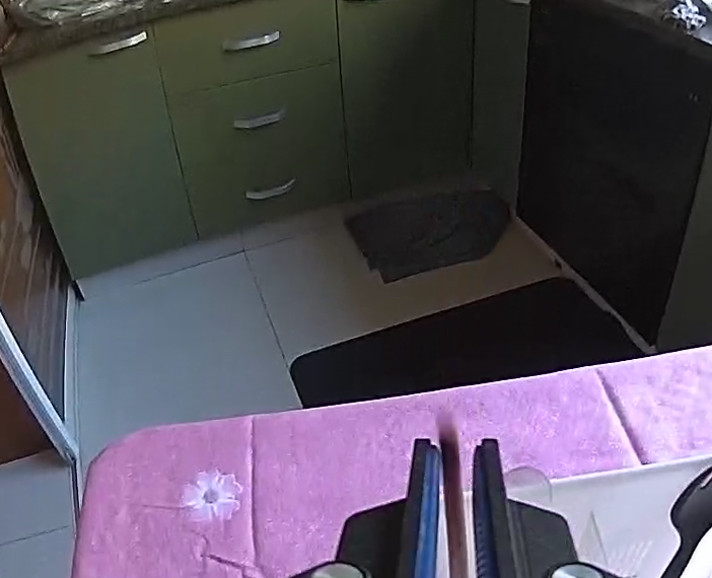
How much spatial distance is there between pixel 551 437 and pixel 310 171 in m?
1.484

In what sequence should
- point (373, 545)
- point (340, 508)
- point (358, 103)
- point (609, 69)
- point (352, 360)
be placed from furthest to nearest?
point (358, 103), point (352, 360), point (609, 69), point (340, 508), point (373, 545)

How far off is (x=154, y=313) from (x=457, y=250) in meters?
0.883

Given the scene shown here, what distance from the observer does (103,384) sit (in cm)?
150.9

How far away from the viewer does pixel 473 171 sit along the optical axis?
194.9 cm

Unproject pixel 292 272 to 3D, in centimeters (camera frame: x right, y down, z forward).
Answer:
(-18.3, -4.8, 179.2)

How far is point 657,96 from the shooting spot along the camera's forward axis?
1.053 metres

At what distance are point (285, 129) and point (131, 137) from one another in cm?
42.6

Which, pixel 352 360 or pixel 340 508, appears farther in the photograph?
pixel 352 360

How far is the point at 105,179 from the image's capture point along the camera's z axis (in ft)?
5.244

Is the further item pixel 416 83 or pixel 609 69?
pixel 416 83

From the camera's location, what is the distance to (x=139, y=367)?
154.8 cm

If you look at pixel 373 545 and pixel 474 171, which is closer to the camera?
pixel 373 545

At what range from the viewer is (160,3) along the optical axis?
1.378 m

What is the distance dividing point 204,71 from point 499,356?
1.030m

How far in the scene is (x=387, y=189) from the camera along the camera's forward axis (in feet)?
6.292

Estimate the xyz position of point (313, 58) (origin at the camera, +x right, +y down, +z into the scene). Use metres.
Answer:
(-0.125, -0.609, 1.580)

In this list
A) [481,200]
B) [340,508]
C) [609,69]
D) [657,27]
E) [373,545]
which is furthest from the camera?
[481,200]

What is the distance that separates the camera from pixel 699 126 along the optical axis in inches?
38.17

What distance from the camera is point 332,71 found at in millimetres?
1621

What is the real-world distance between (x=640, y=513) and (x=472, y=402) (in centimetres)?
24.6

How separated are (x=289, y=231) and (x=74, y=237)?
2.188 feet

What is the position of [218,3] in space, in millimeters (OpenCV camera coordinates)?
(-361, -704, 1418)
